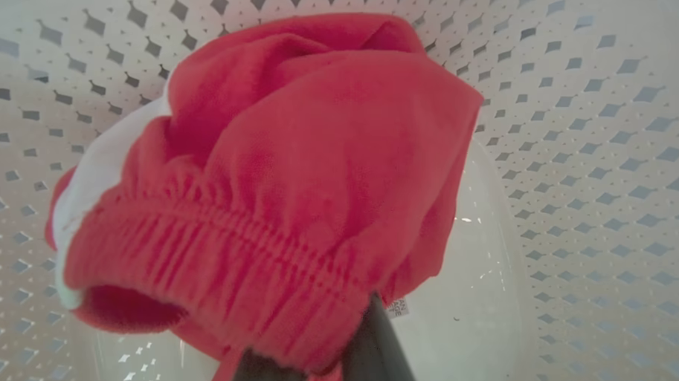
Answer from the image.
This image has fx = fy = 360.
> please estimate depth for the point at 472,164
The point at 472,164 sits about 23.5 centimetres away.
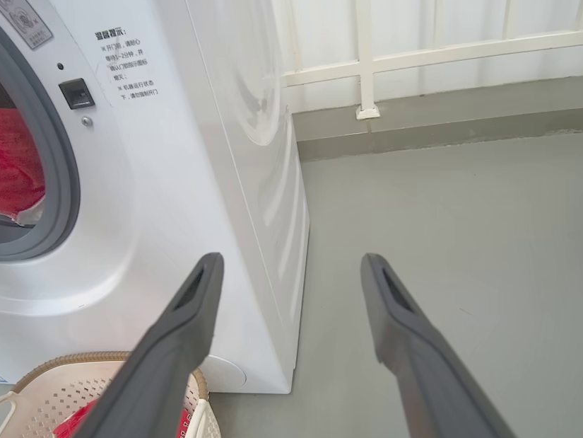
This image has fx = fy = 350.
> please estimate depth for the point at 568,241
The point at 568,241 sits about 64.9 centimetres away.
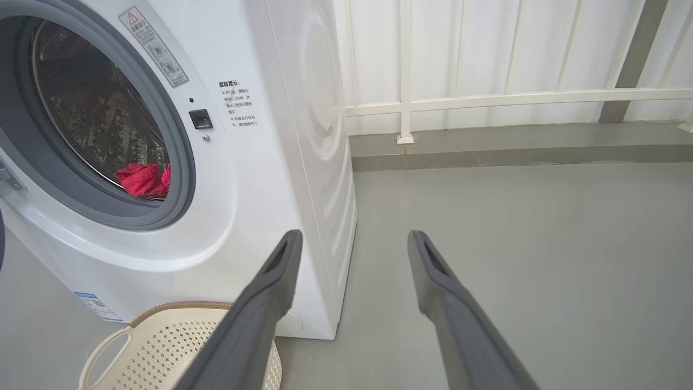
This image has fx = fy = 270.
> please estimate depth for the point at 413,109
The point at 413,109 sits about 109.8 centimetres away.
